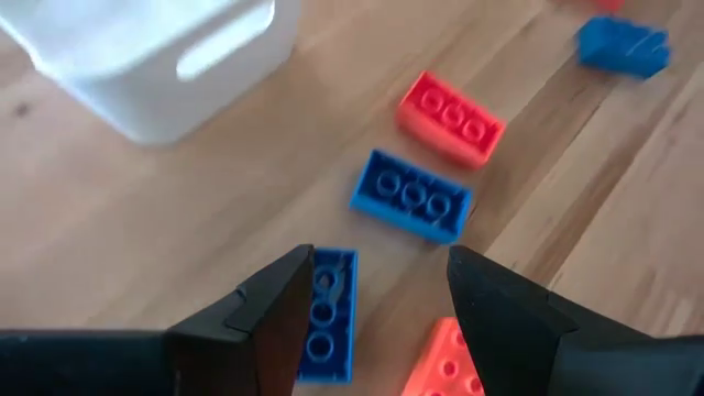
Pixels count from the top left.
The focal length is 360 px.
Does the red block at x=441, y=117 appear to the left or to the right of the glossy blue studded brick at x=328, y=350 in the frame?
right
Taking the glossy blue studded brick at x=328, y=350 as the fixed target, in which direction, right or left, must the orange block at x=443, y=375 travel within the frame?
left
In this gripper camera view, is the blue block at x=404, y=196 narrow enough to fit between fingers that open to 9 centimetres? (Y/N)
Y
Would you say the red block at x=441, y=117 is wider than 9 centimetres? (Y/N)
N
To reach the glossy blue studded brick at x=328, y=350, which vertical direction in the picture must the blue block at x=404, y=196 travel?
down
